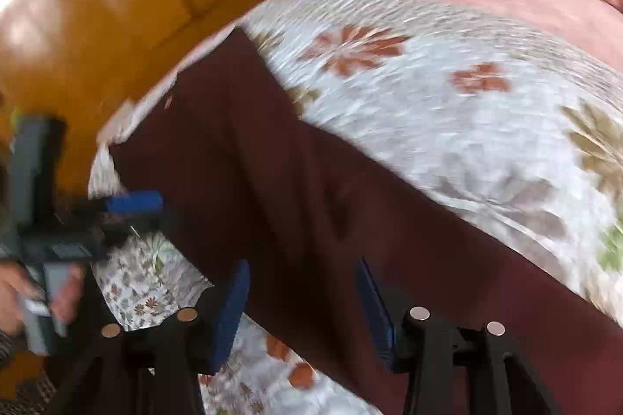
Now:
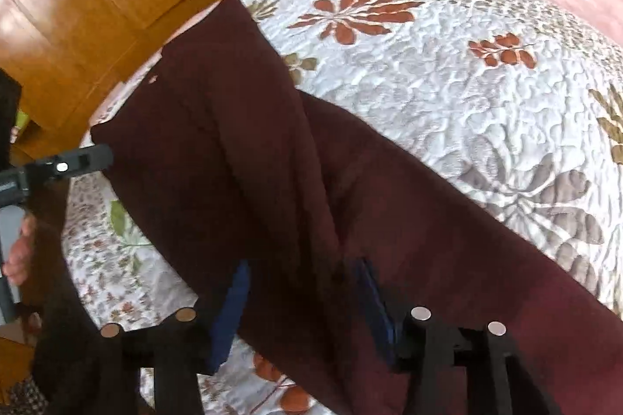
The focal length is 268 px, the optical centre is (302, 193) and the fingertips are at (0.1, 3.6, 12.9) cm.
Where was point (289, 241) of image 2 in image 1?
[298, 242]
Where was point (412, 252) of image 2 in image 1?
[398, 249]
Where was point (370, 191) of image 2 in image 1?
[363, 203]
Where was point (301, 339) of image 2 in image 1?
[308, 324]
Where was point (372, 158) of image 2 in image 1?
[365, 177]
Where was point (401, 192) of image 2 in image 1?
[389, 202]
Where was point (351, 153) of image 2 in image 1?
[347, 173]
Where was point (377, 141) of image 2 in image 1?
[370, 163]
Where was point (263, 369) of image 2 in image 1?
[275, 351]
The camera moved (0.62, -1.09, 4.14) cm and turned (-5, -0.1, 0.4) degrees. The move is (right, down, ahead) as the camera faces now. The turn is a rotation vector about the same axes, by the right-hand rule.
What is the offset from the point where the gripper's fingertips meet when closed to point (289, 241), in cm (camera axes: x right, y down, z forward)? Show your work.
Match in image 1: (298, 242)
Lens distortion: small
With the camera's turn undone = (298, 242) rotated by (5, 0.1, -0.4) degrees = (299, 218)
Parallax in y = 218 - 241 = -23 px
Pixels from centre = 218 - 193 = 25 px
Depth = (focal length · move down - pixels from centre · move ahead) / parallax = (268 · (-1.09) - 25 · 4.14) / (-23) = (-292.12 - 103.5) / (-23) = -395.62 / (-23) = 17.2 cm
Right of the camera = (x - centre x) · depth / focal length = (289 - 302) · 17.2 / 268 = -0.8 cm
Down from the camera = (y - centre y) · depth / focal length = (241 - 193) · 17.2 / 268 = 3.1 cm
Offset = (right, down, depth) - fingertips = (-0.8, 3.1, 17.2) - (0.1, 3.6, 12.9) = (-0.9, -0.5, 4.3) cm
If I closed now, would that point be between the fingertips? no
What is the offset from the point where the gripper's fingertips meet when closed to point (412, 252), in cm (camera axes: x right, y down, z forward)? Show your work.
Match in image 1: (398, 249)
Lens distortion: small
With the camera's turn undone = (398, 249) rotated by (5, 0.1, -0.4) degrees = (397, 224)
Parallax in y = 224 - 252 = -28 px
Pixels from centre = 224 - 193 = 31 px
Depth = (focal length · move down - pixels from centre · move ahead) / parallax = (268 · (-1.09) - 31 · 4.14) / (-28) = (-292.12 - 128.34) / (-28) = -420.46 / (-28) = 15.0 cm
Right of the camera ≈ 6.6 cm
Down from the camera ≈ 3.6 cm
Offset = (right, down, depth) - fingertips = (6.6, 3.6, 15.0) - (0.1, 3.6, 12.9) = (6.5, 0.0, 2.1) cm
If I closed now, would that point be between the fingertips? no
